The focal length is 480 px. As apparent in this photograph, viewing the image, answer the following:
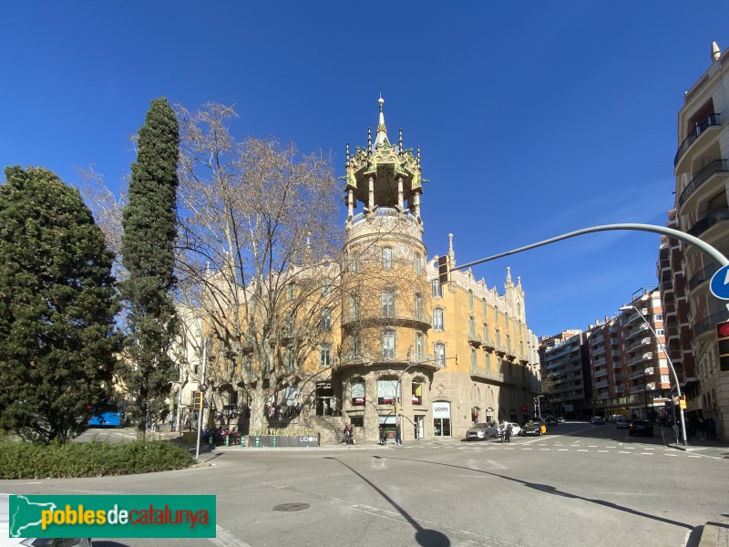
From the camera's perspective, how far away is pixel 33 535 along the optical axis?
10.6ft

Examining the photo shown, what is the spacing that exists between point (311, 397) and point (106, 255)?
103 ft

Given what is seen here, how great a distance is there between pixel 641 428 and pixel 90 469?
4134 centimetres

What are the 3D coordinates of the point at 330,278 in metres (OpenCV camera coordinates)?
(-2.31, 0.34, 32.31)

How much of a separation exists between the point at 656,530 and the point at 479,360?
45858mm

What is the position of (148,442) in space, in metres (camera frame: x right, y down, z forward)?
(-7.51, 5.89, 16.64)

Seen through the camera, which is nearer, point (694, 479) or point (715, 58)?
point (694, 479)

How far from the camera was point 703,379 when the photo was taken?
42.2 m

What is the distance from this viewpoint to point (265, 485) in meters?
12.6

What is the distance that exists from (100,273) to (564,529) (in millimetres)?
16474

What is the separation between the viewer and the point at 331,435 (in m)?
40.6

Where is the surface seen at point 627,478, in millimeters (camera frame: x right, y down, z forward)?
(7551, 5876, 13719)

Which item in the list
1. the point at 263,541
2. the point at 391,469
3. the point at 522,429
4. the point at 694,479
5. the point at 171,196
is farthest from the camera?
the point at 522,429

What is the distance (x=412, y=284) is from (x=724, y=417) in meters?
21.5

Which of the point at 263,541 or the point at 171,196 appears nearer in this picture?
the point at 263,541

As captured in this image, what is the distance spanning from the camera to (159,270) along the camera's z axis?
19.5m

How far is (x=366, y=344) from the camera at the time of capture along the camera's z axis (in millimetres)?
40188

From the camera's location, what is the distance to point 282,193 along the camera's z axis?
26.8 meters

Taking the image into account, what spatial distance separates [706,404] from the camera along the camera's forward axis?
4125cm

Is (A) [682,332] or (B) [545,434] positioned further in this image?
(A) [682,332]

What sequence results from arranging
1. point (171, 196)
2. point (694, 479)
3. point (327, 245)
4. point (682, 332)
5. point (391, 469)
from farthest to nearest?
point (682, 332) > point (327, 245) > point (171, 196) > point (391, 469) > point (694, 479)

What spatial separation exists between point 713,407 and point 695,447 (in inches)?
481

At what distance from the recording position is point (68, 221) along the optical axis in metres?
16.5
